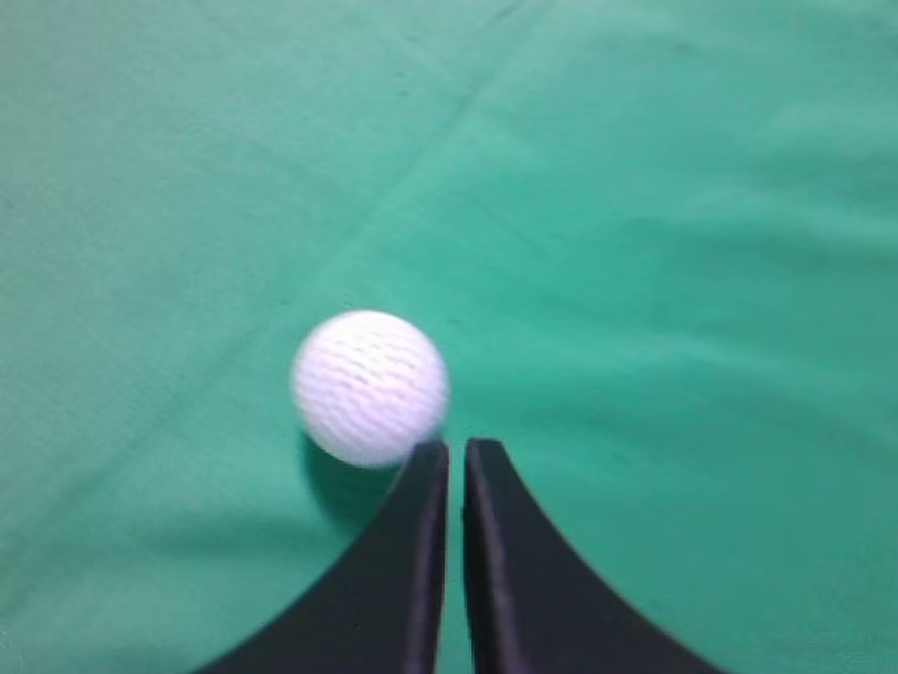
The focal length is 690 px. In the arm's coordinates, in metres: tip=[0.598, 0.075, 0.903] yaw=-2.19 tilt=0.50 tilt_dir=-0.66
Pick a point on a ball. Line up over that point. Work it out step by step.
Ball: at (372, 386)
Where the gripper would land: (450, 456)
Gap right in the picture ≈ -0.020 m
Gap up in the picture ≈ 0.020 m
Picture right, in the arm's axes = (cos(yaw), sin(yaw)) = (cos(-2.19), sin(-2.19)) = (-0.580, -0.814)
Picture up, in the arm's axes = (-sin(yaw), cos(yaw)) = (0.814, -0.580)
Move = gap right · picture right + gap up · picture up = -0.020 · (-0.580, -0.814) + 0.020 · (0.814, -0.580) = (0.028, 0.005) m
Target = tip + move = (0.598, 0.075) + (0.028, 0.005) = (0.626, 0.080) m
Length of the move = √(0.028² + 0.005²) = 0.028 m
Lined up to begin with (within 0.02 m)? 0.028 ≥ 0.02, so no
